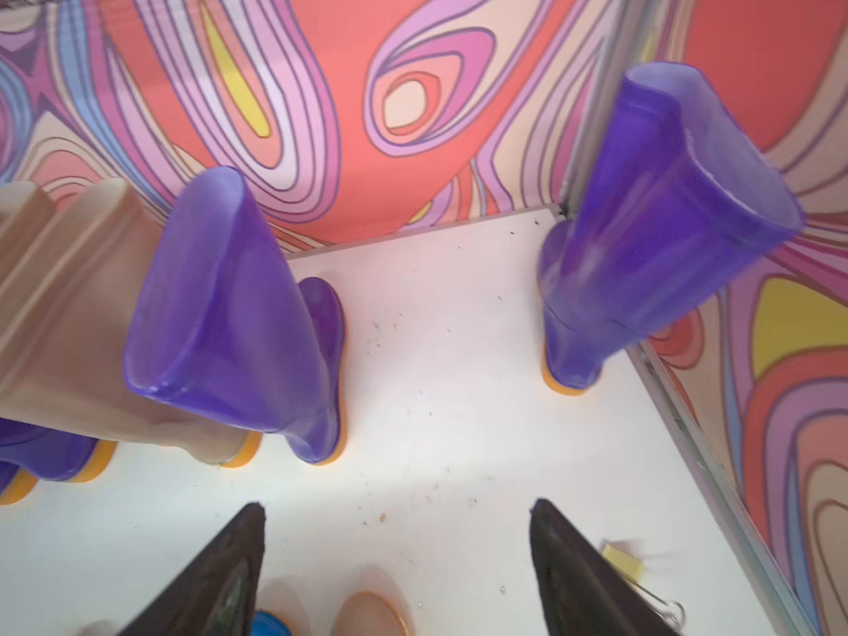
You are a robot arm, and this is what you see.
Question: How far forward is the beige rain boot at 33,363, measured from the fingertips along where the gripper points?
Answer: 11.8 cm along the approach axis.

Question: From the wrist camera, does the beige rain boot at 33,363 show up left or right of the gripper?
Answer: For the beige rain boot at 33,363, it's left.

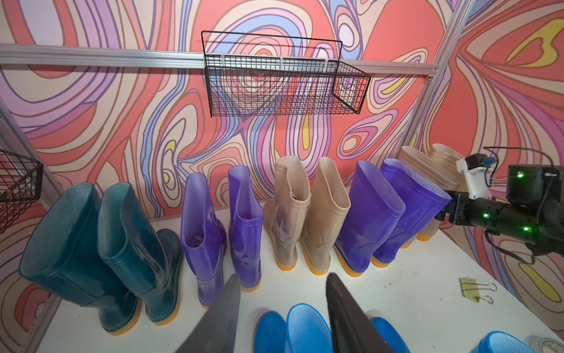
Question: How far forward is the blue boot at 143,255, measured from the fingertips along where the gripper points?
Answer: 17.7 cm along the approach axis.

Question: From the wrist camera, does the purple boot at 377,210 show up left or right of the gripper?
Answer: For the purple boot at 377,210, it's right.

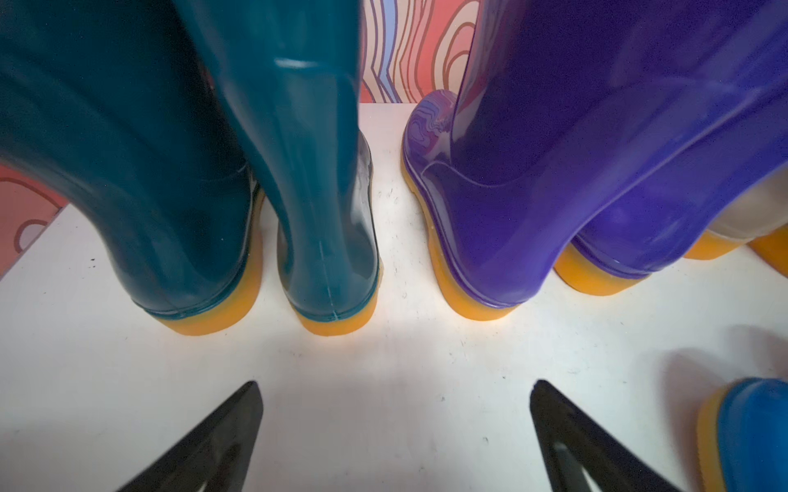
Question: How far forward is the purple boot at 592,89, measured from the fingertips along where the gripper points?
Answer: 2.9 cm along the approach axis.

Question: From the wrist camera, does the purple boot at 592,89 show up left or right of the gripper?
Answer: For the purple boot at 592,89, it's right.

